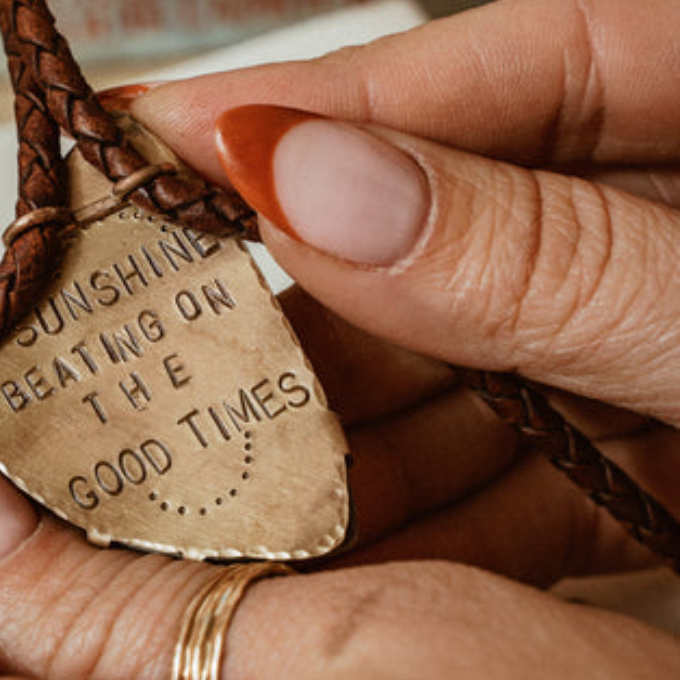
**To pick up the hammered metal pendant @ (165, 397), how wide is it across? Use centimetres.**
It's about 3.2 centimetres across.

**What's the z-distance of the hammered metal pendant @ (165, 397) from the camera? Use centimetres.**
Around 17.9 centimetres.

